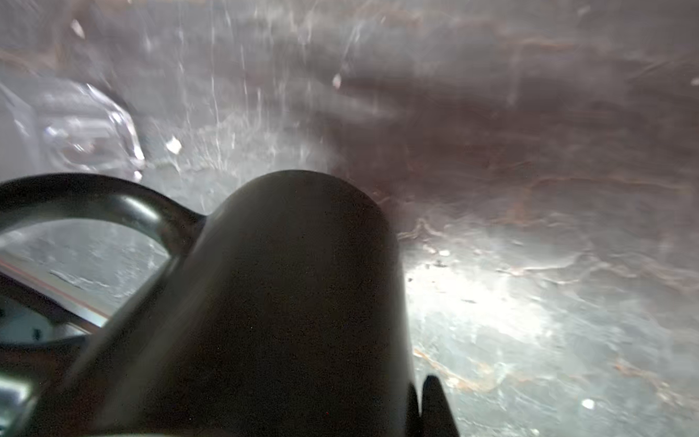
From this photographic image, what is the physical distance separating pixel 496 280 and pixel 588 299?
4.3cm

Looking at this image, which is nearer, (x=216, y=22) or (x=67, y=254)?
(x=216, y=22)

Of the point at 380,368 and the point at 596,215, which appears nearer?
the point at 380,368

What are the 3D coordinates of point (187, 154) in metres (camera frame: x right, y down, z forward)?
(-0.087, -0.034, 0.209)

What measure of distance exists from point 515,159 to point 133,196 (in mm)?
142

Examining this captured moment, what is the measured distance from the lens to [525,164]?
150 millimetres

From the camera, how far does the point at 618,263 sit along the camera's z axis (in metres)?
0.146

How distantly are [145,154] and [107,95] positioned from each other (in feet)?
0.118

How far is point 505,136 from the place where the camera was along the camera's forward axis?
151 mm

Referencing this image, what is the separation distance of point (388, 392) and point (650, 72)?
155 millimetres

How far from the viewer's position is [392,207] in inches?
6.93

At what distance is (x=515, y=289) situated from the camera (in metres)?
0.165

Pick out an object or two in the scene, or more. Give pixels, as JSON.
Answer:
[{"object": "loop handle", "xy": [143, 210]}]

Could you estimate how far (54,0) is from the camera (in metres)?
0.213

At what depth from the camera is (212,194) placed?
210 millimetres

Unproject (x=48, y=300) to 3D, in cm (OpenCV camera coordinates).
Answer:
(-19.9, 5.0, 27.4)

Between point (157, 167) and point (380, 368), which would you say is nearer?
point (380, 368)

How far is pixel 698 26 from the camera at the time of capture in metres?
0.116
